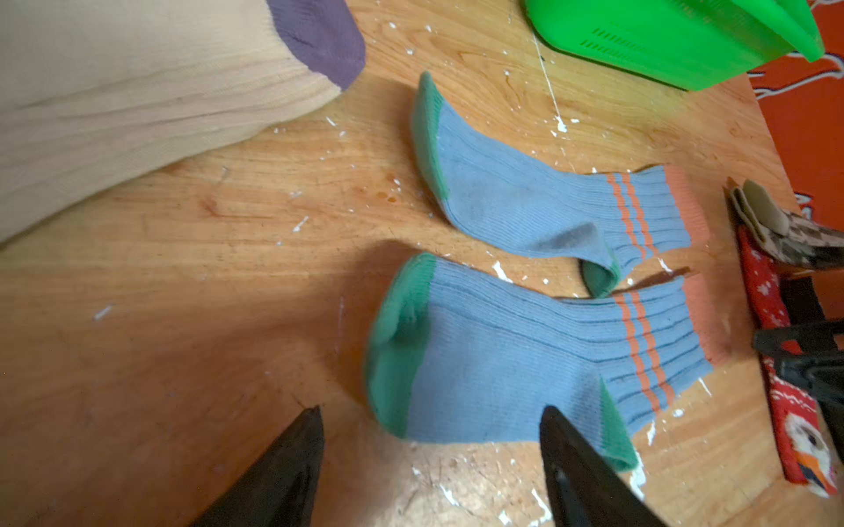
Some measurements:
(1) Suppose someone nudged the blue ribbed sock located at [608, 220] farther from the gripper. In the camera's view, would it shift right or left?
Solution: right
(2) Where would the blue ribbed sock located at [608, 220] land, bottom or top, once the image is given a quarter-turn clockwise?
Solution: bottom
